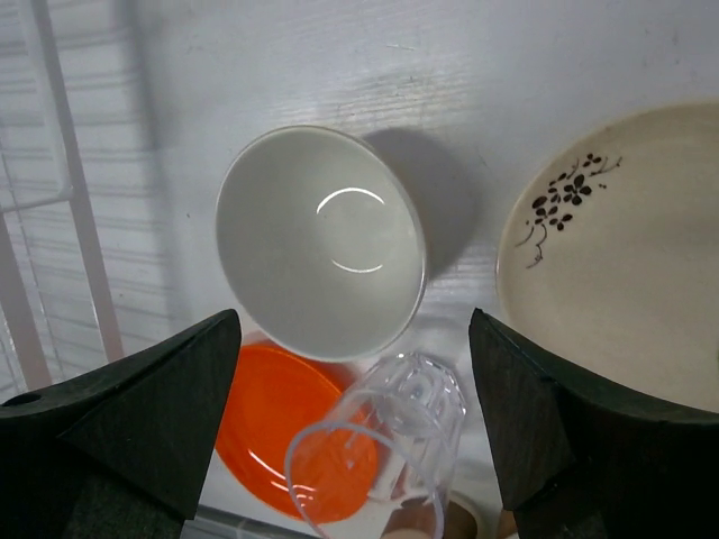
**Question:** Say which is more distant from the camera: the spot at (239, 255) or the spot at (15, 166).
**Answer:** The spot at (15, 166)

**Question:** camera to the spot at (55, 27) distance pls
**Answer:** 31.6 cm

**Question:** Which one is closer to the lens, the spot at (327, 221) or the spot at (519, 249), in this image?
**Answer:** The spot at (519, 249)

